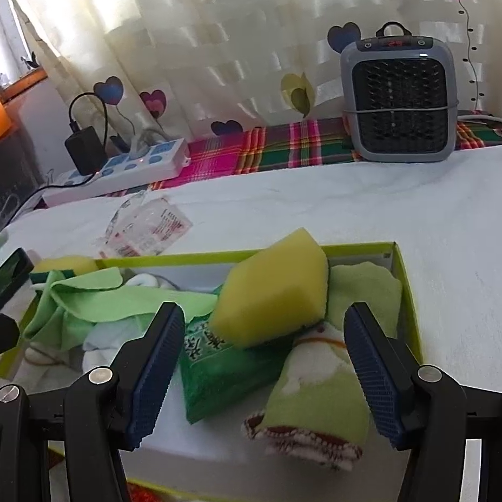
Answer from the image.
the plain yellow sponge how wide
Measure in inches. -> Probably around 2.6 inches.
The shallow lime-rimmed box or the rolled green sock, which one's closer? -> The rolled green sock is nearer the lens.
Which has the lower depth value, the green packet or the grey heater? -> The green packet, I think.
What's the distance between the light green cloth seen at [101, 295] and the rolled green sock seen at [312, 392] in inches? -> They're about 5.4 inches apart.
